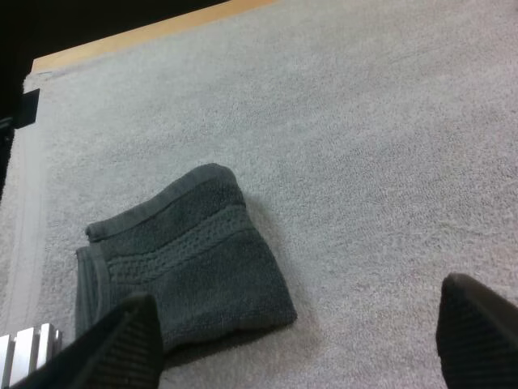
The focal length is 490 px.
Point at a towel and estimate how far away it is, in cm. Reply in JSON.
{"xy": [188, 247], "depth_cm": 36.8}
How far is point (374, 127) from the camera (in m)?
0.464
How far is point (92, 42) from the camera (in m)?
0.637
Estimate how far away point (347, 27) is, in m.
0.557
